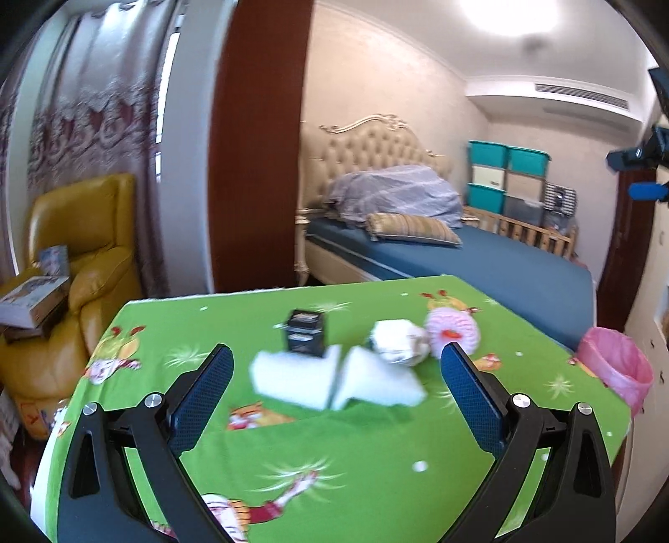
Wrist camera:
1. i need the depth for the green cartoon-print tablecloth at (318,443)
approximately 217mm
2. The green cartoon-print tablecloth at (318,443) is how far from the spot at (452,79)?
approximately 4046mm
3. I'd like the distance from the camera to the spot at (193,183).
approximately 1199mm
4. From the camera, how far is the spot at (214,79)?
approximately 500mm
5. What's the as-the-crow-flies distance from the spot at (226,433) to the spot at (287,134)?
approximately 739mm
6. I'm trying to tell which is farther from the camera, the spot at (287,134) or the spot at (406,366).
the spot at (287,134)
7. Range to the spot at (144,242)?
approximately 1320mm
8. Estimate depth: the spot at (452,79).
approximately 2534mm
